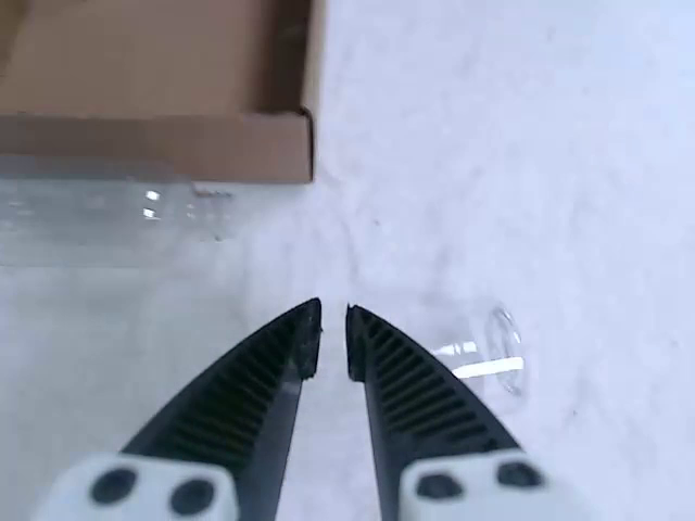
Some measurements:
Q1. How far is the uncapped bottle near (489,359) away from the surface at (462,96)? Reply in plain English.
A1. I'd say 131mm.

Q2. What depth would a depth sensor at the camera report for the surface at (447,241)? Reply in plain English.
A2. That's 221mm.

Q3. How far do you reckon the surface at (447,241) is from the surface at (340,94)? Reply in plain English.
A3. Just about 91mm.

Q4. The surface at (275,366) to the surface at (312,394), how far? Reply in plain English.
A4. ~91mm

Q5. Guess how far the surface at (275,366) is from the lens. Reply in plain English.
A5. It's roughly 111mm from the lens.

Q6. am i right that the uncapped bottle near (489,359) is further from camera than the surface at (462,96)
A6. No

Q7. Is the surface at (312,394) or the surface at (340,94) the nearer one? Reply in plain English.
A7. The closer one is the surface at (312,394).

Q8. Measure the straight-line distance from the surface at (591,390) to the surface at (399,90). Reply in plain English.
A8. Around 162mm, point to point.

